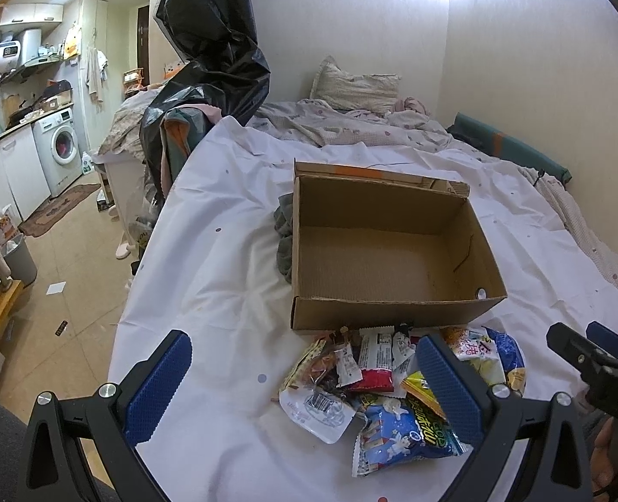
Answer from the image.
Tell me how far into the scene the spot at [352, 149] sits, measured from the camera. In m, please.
About 0.927 m from the camera.

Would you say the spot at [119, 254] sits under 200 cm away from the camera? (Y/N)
Y

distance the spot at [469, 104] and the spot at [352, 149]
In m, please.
approx 1.163 m

